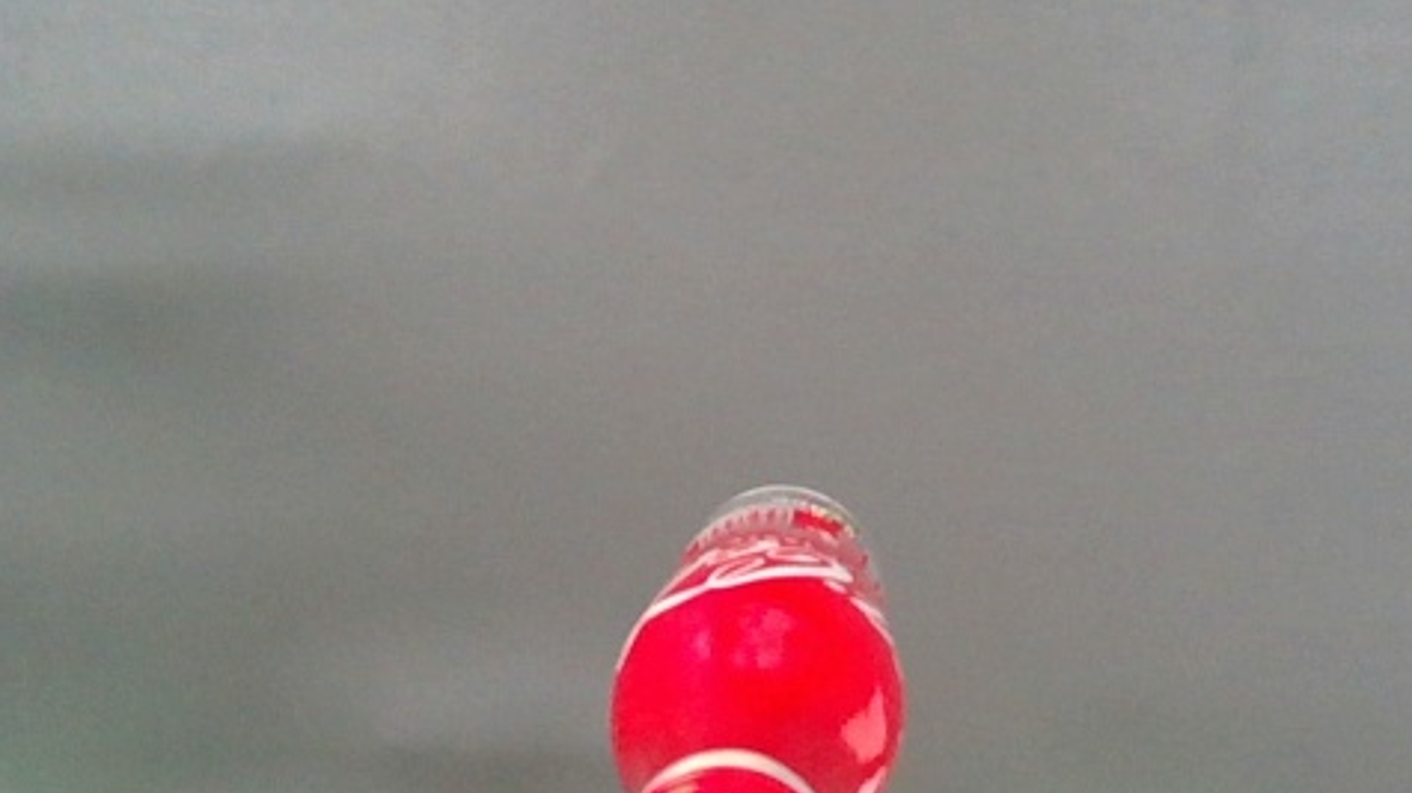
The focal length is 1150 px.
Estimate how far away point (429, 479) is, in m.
0.702
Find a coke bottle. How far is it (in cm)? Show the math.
Pixel: (759, 678)
Endpoints: (618, 755), (888, 772)
Size in the image = sqrt((888 - 618)**2 + (772 - 755)**2) = 271 px
Real size ~ 4.2 cm
Distance from the camera = focal length * real size / size in the image = 1150 * 4.2 / 271 = 17.8 cm
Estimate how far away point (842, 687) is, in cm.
17.1
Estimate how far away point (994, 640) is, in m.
0.714
